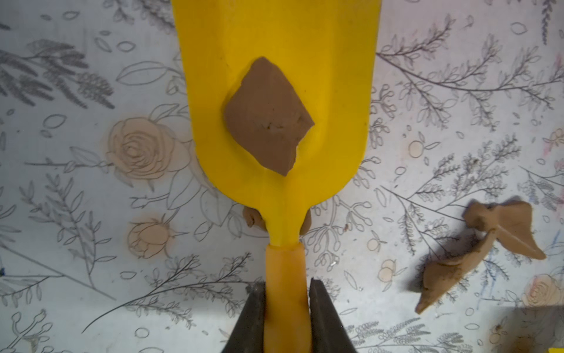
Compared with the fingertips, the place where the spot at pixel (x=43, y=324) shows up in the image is lower.
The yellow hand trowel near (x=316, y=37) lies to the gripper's right.
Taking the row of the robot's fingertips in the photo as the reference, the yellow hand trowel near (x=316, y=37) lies above it.
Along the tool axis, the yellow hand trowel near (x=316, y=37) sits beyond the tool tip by 0.04 m.
